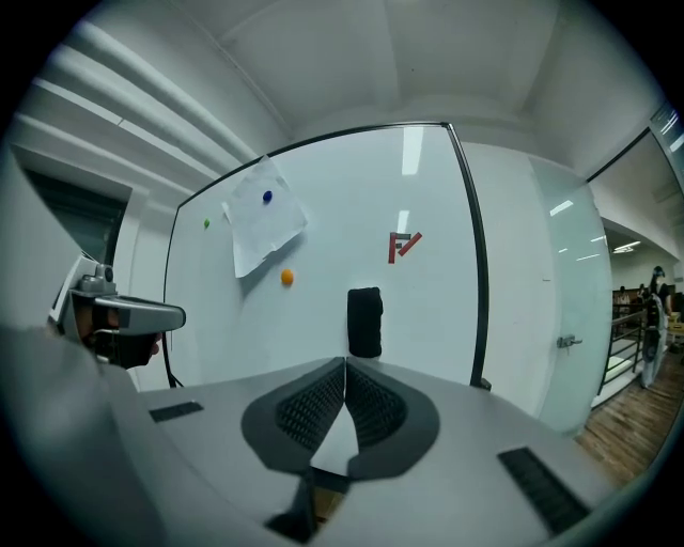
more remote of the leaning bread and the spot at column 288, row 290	can't see any leaning bread
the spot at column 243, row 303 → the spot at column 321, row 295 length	22.1 centimeters
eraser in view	true
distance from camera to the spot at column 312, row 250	32.4 centimeters
